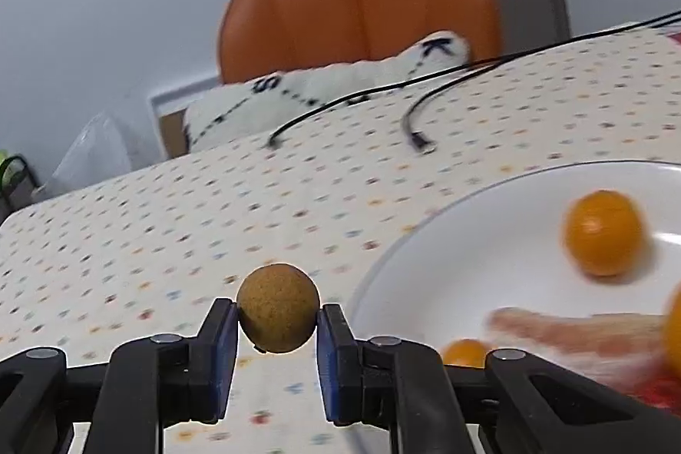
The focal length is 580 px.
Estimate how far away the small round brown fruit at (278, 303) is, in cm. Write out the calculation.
Actual size ≈ 2.2 cm
Edges: (271, 263), (287, 352)
Size in the image = sqrt((287 - 271)^2 + (352 - 263)^2) = 90 px
Distance = focal length * actual size / size in the image = 580 * 2.2 / 90 = 14.2 cm
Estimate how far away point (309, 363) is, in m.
0.261
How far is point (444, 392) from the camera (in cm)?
7.9
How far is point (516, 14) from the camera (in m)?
1.652
